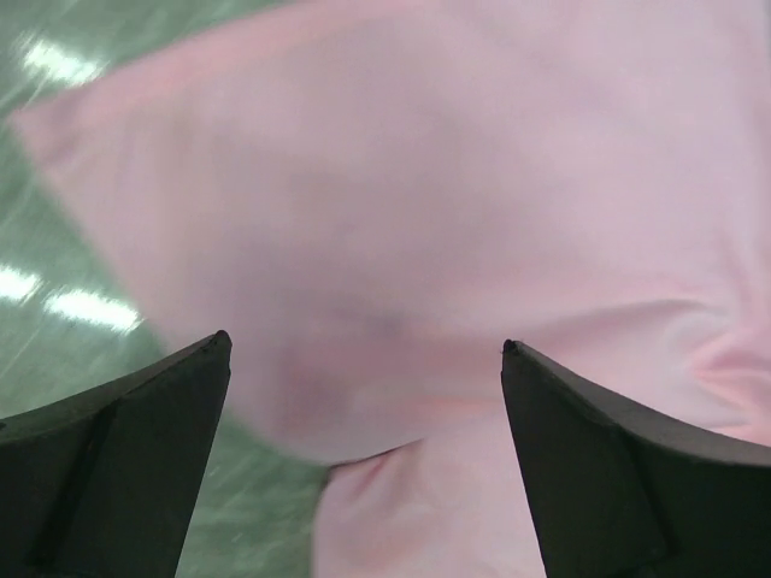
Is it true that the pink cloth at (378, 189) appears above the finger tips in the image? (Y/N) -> Y
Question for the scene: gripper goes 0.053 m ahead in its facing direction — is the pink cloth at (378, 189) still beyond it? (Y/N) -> Y
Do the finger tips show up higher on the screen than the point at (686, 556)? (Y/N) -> Y
